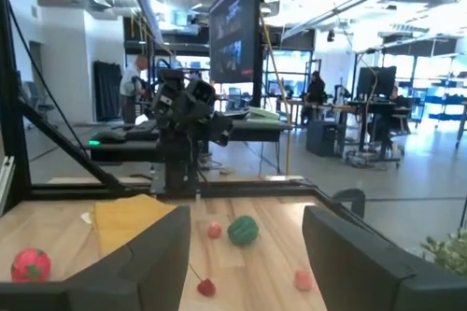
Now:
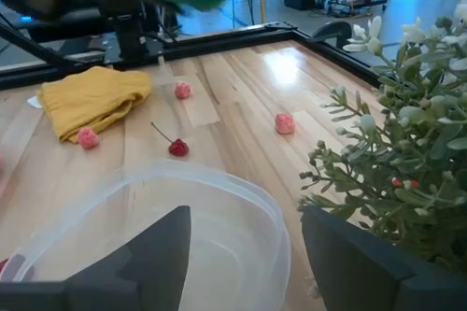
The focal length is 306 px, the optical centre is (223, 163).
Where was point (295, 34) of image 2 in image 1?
[316, 191]
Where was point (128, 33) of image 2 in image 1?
[176, 171]
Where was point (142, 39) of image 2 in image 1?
[185, 177]
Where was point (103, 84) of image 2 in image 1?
[146, 212]
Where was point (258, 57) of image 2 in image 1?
[282, 208]
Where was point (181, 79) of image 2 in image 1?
[214, 219]
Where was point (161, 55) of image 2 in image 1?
[198, 193]
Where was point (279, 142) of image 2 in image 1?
[297, 297]
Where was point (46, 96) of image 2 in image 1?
[97, 215]
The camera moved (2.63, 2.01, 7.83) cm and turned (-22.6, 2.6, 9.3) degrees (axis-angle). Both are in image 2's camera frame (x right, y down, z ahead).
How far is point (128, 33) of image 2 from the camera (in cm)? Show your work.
Match in image 1: (176, 171)
Lens distortion: small
Without the rotation = (176, 171) rotated by (22.6, -2.6, -9.3) degrees = (150, 55)
Parallax in x = 150 − 128 = 22 px
Pixels from centre = 150 − 223 = -73 px
Depth = (focal length × move right − pixels from centre × move ahead) ÷ parallax = (306 × 2.63 − (-73) × 7.83) ÷ 22 = (804.78 − (-571.59)) ÷ 22 = 1376.37 ÷ 22 = 62.6 cm
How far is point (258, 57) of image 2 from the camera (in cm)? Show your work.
Match in image 1: (282, 208)
Lens distortion: small
Without the rotation = (282, 208) rotated by (22.6, -2.6, -9.3) degrees = (266, 77)
Parallax in y = 77 − 57 = 20 px
Pixels from centre = 77 − 163 = -86 px
Depth = (focal length × move down − pixels from centre × move ahead) ÷ parallax = (306 × 2.01 − (-86) × 7.83) ÷ 20 = (615.06 − (-673.38)) ÷ 20 = 1288.44 ÷ 20 = 64.4 cm
